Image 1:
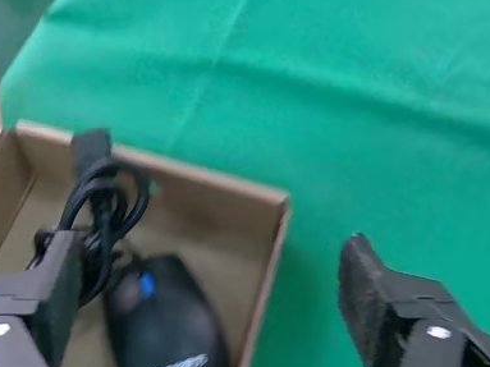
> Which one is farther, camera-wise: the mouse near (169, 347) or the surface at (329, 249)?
The surface at (329, 249)
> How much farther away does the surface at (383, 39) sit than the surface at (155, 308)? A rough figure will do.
16 centimeters
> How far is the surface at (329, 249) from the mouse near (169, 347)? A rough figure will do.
13 centimeters
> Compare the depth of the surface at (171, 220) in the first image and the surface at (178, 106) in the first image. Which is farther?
The surface at (178, 106) in the first image
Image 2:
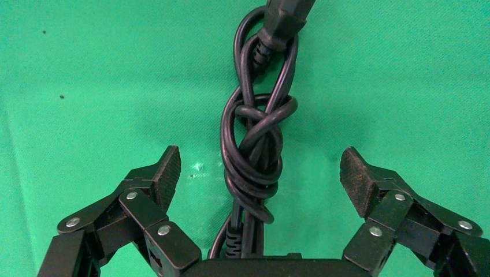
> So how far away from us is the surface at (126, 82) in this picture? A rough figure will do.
18 centimeters
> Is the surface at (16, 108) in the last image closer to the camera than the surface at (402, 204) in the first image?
Yes
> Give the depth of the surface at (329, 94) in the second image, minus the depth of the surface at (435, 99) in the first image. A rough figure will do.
-26 centimeters
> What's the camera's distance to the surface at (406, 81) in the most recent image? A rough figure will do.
17 centimeters
